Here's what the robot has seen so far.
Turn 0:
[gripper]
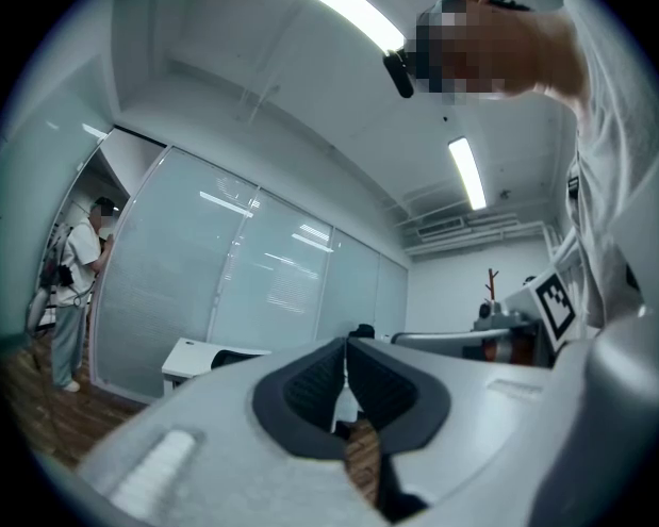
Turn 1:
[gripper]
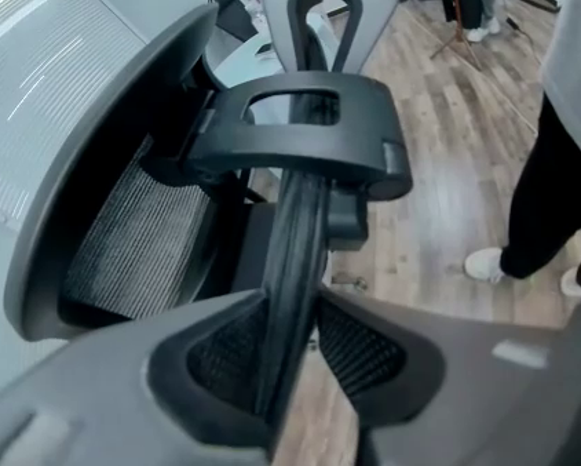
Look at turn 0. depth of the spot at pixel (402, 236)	12.6 ft
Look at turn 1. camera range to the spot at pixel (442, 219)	3.0 ft
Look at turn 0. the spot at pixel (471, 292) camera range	8.5 ft
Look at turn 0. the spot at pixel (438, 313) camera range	9.8 ft
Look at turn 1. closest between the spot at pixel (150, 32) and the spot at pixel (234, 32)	the spot at pixel (150, 32)
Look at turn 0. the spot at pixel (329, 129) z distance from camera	6.5 ft
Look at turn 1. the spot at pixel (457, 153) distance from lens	3.1 ft
